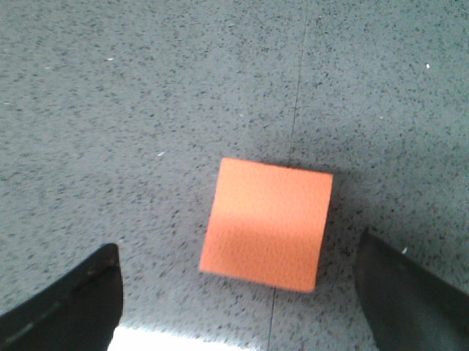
To grasp the orange cube, the jaws have to slide right.
Only counting the approach direction, the orange cube is forward of the fingertip plane by 7 cm.
